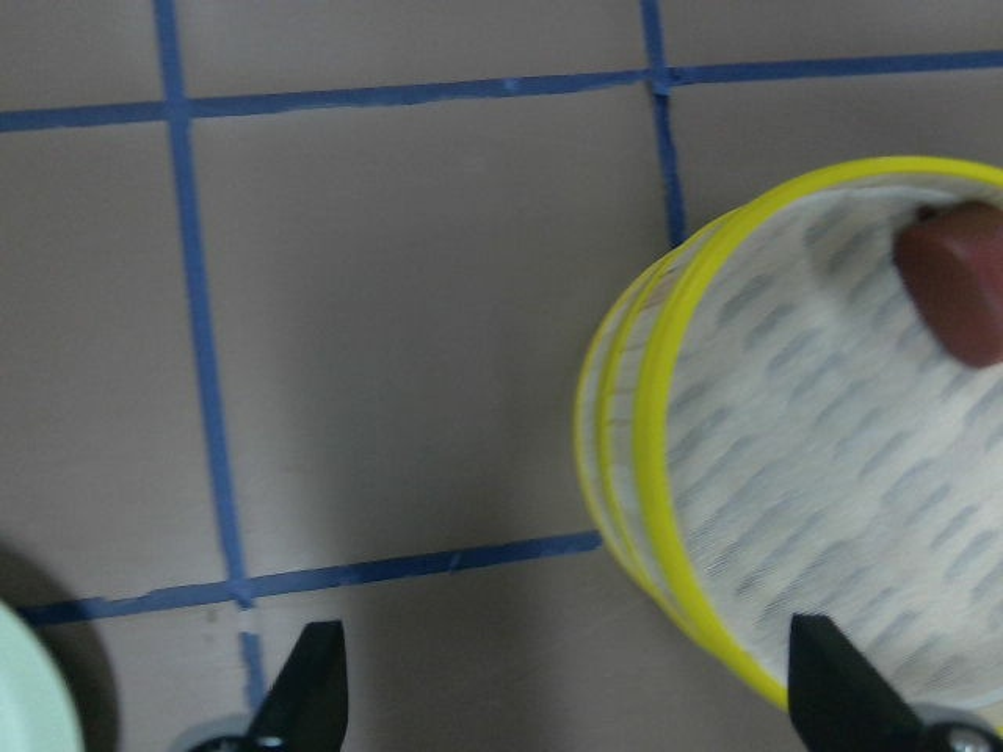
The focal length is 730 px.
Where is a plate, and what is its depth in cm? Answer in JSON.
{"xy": [30, 690], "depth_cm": 35.2}
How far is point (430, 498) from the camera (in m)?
0.390
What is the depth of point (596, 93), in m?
0.390
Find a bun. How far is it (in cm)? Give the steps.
Pixel: (959, 284)
Opposite edges: (948, 207), (948, 351)
Apparent size = 351 - 207 = 144 px
Actual size ~ 6.9 cm
Distance = focal length * actual size / apparent size = 730 * 6.9 / 144 = 35.0 cm
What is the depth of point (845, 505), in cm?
35.6
